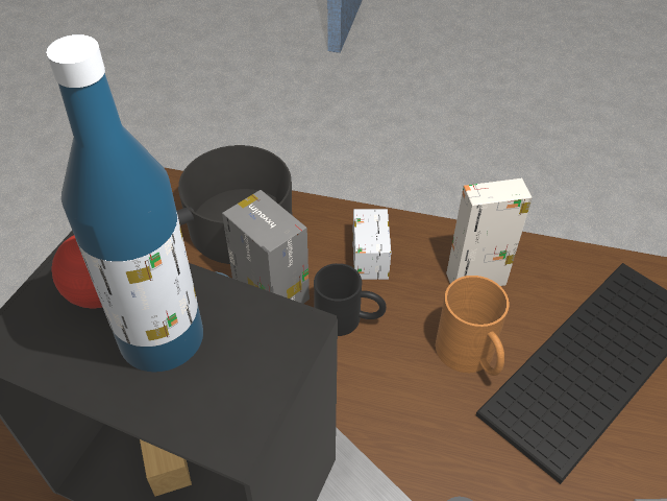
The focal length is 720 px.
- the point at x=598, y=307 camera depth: 104 centimeters
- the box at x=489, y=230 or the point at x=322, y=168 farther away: the point at x=322, y=168
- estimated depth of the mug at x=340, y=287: 103 centimeters
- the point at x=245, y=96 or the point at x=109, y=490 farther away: the point at x=245, y=96
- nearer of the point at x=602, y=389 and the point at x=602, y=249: the point at x=602, y=389
